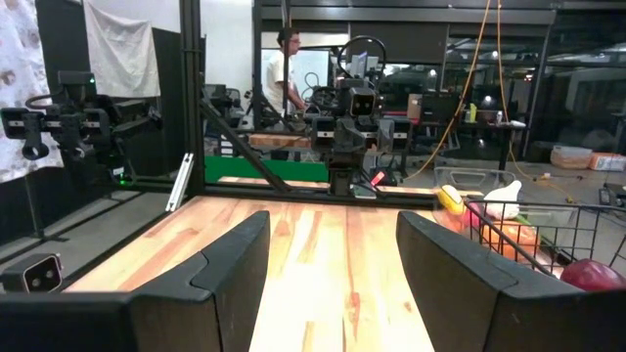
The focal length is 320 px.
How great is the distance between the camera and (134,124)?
31.28 inches

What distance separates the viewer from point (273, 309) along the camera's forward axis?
1.283 feet

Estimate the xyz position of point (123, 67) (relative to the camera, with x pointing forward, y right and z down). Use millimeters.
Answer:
(3213, -1908, -1076)

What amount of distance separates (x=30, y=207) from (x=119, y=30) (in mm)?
1863

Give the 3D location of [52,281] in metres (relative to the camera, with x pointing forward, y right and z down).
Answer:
(0.388, -0.319, 0.133)

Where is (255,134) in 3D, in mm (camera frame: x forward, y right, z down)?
(1886, -326, -231)

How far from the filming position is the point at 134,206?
2952 millimetres

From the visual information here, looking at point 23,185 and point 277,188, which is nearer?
point 277,188

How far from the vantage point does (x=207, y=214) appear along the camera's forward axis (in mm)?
679

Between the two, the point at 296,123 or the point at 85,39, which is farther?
the point at 85,39

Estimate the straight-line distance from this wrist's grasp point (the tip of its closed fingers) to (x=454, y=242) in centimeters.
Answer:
3.8

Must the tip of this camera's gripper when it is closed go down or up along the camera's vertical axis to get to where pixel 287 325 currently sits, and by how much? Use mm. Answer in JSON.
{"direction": "down", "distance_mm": 156}

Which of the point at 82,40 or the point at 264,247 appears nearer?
the point at 264,247

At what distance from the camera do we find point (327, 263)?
0.504 m

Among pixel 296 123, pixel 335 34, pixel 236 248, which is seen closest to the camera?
pixel 236 248

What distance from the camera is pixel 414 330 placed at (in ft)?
1.190

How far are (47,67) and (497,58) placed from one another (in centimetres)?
507.0

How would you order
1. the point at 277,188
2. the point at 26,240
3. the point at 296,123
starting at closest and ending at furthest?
the point at 277,188
the point at 296,123
the point at 26,240

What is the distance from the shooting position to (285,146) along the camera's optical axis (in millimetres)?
1802

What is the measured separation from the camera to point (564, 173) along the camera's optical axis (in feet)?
14.599

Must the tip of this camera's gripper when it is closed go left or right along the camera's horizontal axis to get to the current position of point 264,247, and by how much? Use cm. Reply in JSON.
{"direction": "left", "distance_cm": 2.4}

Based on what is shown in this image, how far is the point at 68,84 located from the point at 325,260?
661mm

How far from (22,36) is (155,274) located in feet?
8.740

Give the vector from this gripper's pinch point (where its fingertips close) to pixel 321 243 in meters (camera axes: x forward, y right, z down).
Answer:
(0.458, 0.008, 0.107)

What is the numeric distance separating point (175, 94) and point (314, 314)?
12.163 feet

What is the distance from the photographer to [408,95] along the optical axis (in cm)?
440.6

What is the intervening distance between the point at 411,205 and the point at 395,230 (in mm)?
140
